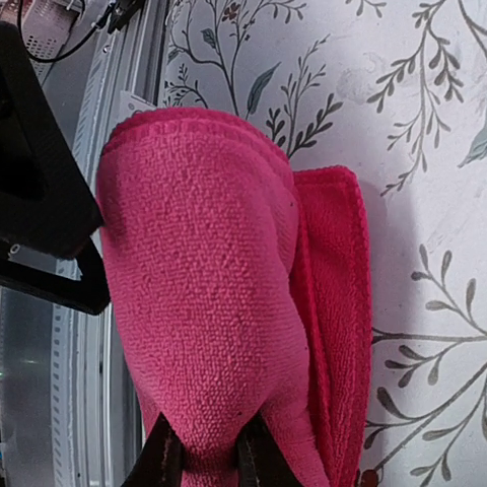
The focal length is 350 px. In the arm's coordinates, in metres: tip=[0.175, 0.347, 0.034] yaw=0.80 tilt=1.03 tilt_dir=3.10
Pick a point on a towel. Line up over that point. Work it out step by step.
Towel: pixel (235, 332)
Where the gripper would land: (211, 417)
Error right in the image ≈ 0.025 m
Error up in the image ≈ 0.027 m
Image right, in the arm's axes = (cos(yaw), sin(yaw)) = (cos(0.80), sin(0.80)) = (0.697, 0.717)
Image up, in the arm's axes = (-sin(yaw), cos(yaw)) = (-0.717, 0.697)
Move = error right * image right + error up * image up = 0.025 * (0.697, 0.717) + 0.027 * (-0.717, 0.697) = (-0.002, 0.037) m
Goal = tip + move = (0.175, 0.347) + (-0.002, 0.037) = (0.173, 0.384) m
Length of the move = sqrt((-0.002)^2 + 0.037^2) = 0.037 m
Lined up to begin with (within 0.02 m)? 0.037 >= 0.02, so no
